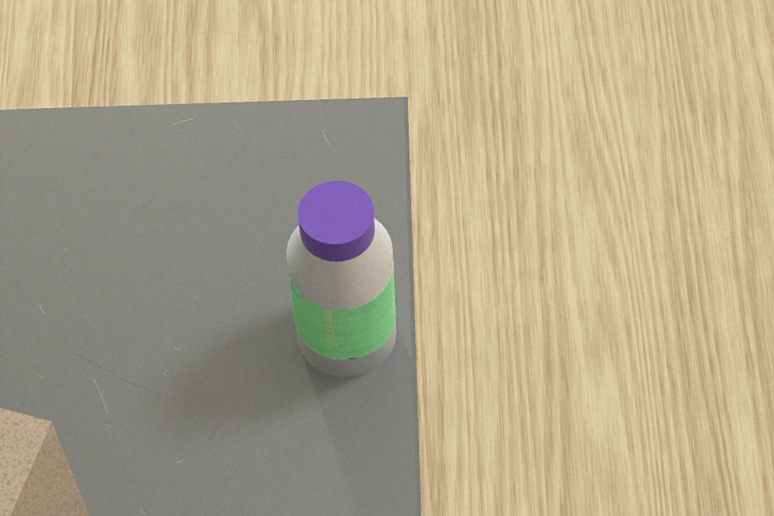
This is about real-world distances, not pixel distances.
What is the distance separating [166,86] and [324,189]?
3.673 ft

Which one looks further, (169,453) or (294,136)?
(294,136)

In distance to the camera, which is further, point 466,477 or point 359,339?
point 466,477

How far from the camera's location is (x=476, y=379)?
1.621 m

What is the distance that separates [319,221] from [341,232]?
0.033 feet

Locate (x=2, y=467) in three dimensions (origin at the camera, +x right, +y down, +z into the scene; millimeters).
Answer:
(-110, 60, 515)

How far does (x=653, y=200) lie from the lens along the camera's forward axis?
1718mm

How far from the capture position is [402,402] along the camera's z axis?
2.526 ft

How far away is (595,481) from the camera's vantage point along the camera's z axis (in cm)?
156.4

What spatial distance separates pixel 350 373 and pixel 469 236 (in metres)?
0.934

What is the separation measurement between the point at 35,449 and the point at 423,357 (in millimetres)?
1125

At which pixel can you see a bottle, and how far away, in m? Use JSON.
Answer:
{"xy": [342, 280], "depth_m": 0.717}

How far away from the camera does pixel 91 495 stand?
2.462 ft

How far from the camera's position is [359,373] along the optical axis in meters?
0.776

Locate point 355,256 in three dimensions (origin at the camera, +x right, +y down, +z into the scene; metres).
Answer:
(-0.012, 0.000, 0.711)

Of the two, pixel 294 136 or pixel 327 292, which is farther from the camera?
pixel 294 136

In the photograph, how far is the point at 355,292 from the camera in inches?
28.38

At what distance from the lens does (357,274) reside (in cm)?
71.7
